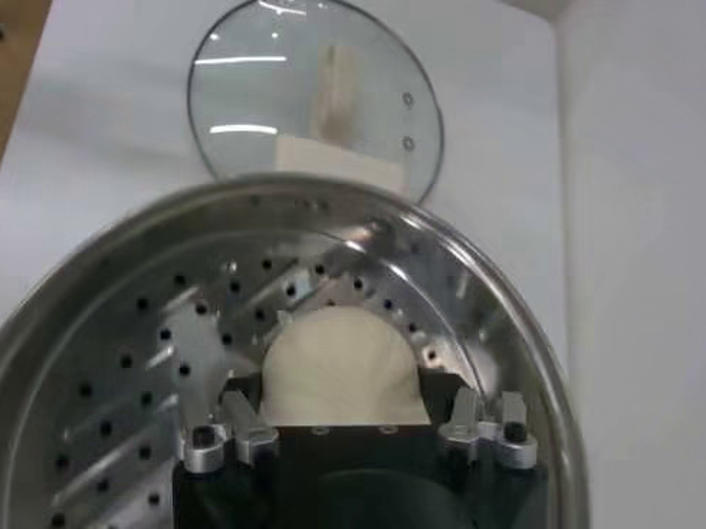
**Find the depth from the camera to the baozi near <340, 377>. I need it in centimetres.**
About 23.0 centimetres.

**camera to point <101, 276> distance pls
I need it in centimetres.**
That's 22.4 centimetres.

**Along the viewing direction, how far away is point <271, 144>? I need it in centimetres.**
Roughly 47.3 centimetres.

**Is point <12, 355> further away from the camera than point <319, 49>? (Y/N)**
N

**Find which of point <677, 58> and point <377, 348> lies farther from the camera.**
Point <677, 58> is farther.

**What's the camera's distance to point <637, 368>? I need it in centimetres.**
It's 48.5 centimetres away.

